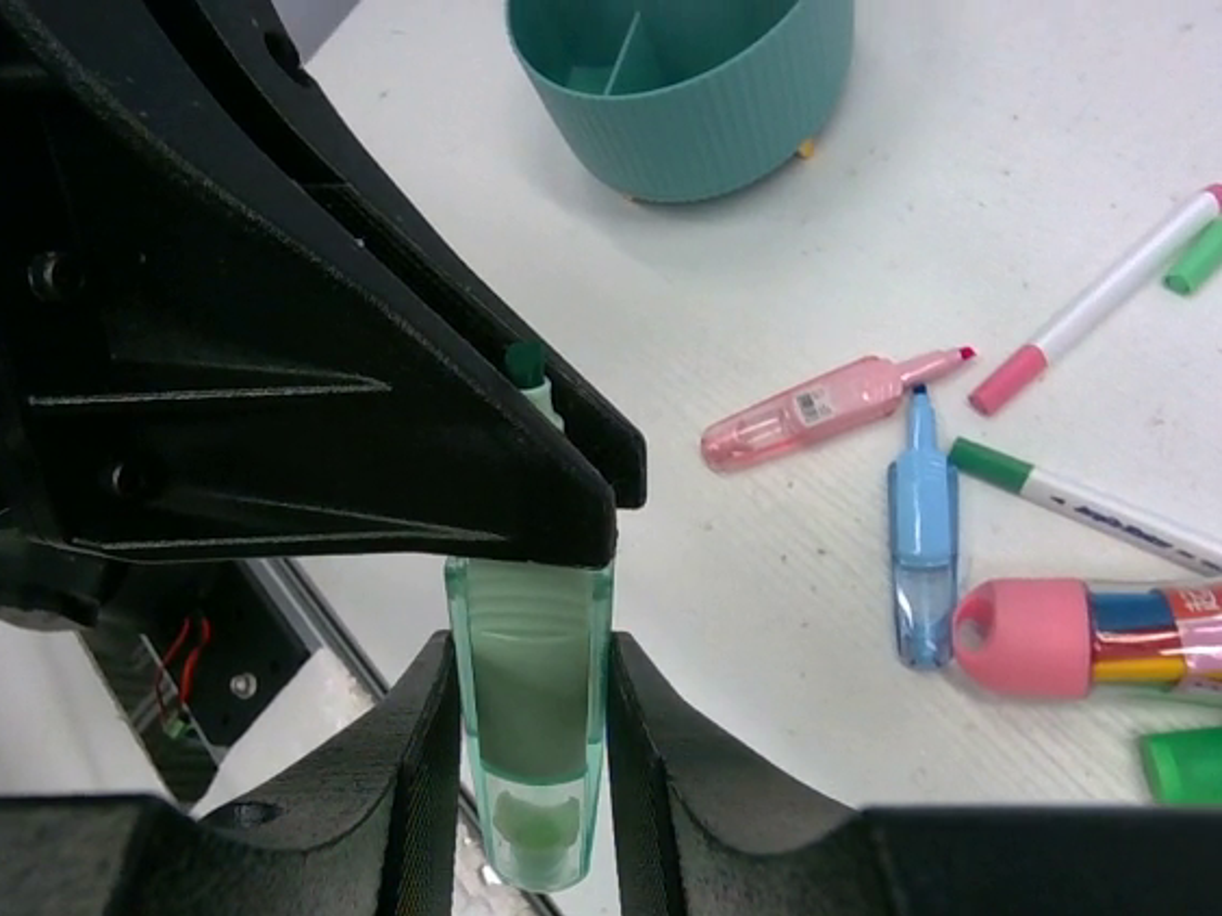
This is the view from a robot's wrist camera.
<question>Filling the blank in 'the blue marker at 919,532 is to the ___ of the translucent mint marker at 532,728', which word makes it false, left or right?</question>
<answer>left</answer>
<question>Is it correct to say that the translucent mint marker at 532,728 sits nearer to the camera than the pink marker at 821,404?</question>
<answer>yes</answer>
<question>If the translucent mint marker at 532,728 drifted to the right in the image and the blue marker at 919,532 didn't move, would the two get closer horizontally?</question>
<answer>yes</answer>
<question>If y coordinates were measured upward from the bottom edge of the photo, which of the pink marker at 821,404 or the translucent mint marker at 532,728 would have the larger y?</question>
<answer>the pink marker</answer>
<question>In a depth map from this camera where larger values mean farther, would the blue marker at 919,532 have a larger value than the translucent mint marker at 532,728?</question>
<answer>yes</answer>
